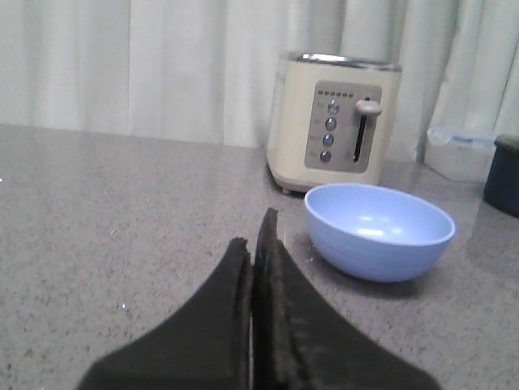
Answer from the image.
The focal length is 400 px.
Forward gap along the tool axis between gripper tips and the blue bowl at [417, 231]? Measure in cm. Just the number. 24.8
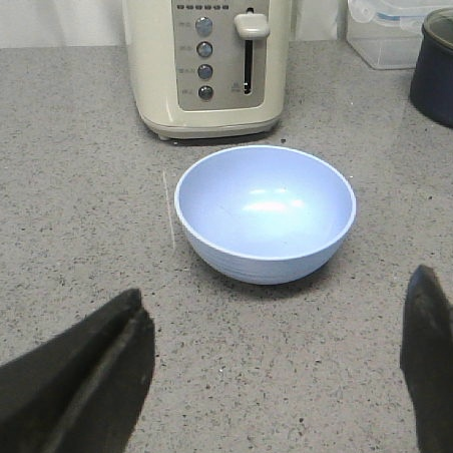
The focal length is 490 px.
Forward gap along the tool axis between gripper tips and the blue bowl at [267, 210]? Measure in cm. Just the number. 29.5
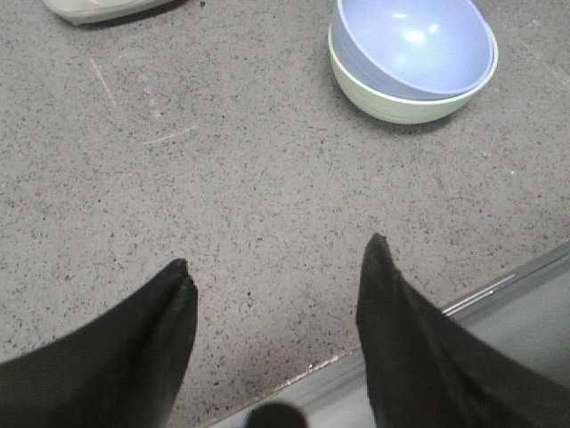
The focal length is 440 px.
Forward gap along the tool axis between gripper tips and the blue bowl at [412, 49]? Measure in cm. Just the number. 32.4
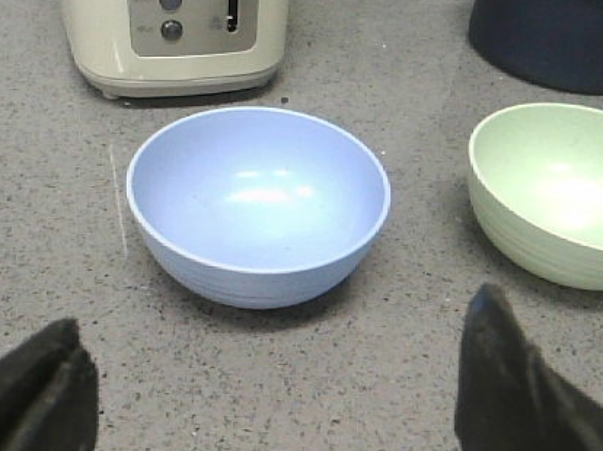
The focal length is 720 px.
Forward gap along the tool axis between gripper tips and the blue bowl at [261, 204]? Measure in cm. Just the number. 29.4
